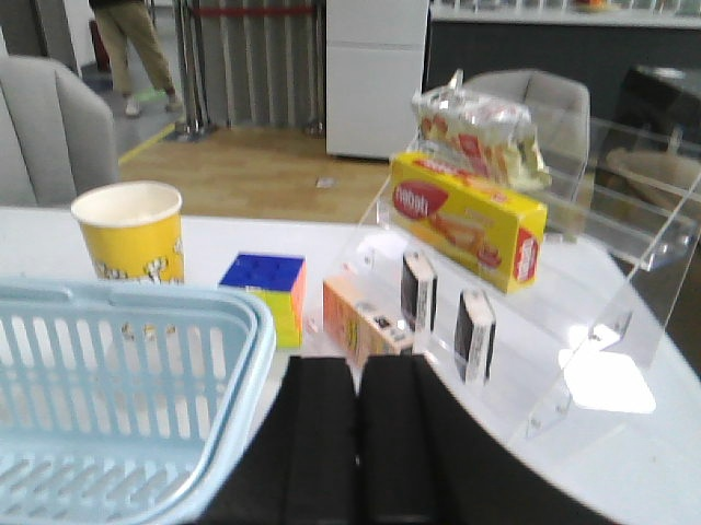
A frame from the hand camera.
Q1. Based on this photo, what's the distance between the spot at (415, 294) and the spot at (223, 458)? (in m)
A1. 0.293 m

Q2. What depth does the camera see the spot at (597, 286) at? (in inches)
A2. 31.5 in

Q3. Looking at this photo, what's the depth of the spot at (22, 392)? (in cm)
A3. 49.6 cm

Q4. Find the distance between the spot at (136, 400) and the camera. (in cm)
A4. 49.5 cm

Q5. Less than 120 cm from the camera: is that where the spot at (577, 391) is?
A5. yes

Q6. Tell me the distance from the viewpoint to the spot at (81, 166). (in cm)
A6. 173.3 cm

